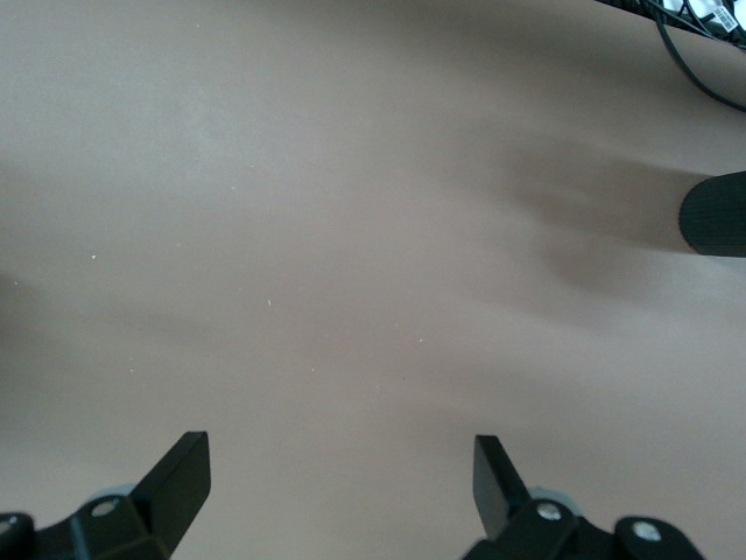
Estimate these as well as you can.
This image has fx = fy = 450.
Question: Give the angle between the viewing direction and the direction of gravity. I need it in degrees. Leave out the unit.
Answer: 6

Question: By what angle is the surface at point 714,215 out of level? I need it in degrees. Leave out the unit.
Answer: 82

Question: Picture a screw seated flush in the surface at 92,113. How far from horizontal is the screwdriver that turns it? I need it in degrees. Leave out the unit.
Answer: 90

